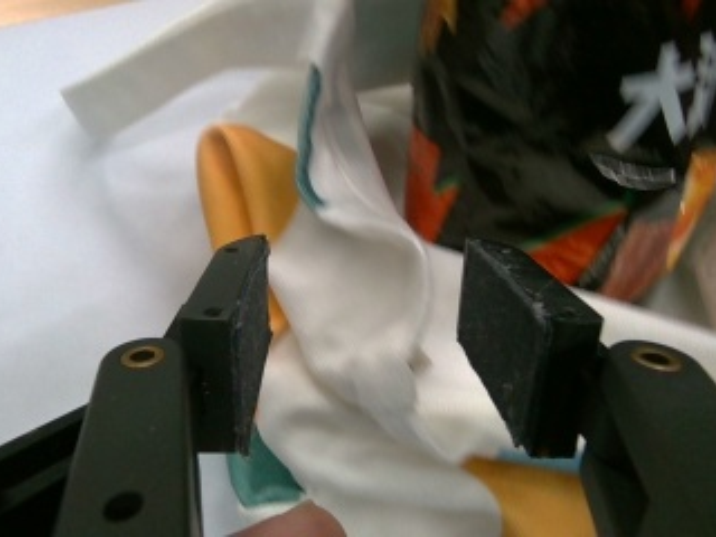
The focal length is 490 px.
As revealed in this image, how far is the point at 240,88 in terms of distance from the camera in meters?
0.274

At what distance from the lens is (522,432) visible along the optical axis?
0.081 m

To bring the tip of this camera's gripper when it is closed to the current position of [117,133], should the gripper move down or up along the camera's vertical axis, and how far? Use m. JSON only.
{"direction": "up", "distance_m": 0.075}

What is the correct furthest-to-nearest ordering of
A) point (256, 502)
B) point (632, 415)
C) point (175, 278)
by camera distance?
point (175, 278), point (256, 502), point (632, 415)

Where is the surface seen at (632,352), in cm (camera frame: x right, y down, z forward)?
(3.9, 1.2, 7.2)

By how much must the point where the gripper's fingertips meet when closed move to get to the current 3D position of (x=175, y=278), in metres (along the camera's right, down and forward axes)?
(-0.076, -0.003, 0.083)

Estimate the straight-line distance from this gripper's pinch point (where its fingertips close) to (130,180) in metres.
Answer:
0.159

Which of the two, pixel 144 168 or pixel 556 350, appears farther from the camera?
pixel 144 168

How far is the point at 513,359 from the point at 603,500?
23 millimetres

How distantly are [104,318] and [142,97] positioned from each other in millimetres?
101

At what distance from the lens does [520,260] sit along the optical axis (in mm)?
95

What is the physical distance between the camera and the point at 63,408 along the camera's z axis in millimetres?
158

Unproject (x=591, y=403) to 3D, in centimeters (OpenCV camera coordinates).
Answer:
(3.4, 2.0, 7.4)

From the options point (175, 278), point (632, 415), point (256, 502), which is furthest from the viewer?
point (175, 278)

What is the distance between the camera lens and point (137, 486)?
0.161 ft

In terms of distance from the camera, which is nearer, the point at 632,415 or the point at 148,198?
the point at 632,415

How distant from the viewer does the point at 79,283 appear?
0.608 ft

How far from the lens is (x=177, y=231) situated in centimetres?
21.0

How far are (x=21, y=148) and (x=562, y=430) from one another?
249 millimetres

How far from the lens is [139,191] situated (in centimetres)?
21.8

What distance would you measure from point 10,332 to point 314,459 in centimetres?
12.3

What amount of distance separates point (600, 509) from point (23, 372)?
17.8 centimetres

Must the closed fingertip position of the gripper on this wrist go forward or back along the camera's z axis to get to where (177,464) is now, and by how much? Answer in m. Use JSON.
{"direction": "back", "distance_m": 0.062}

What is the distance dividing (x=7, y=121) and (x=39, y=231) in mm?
74

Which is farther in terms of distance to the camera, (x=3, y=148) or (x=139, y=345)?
(x=3, y=148)

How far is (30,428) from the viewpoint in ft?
0.500

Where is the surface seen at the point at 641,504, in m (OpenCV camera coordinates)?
(0.035, 0.030, 0.064)
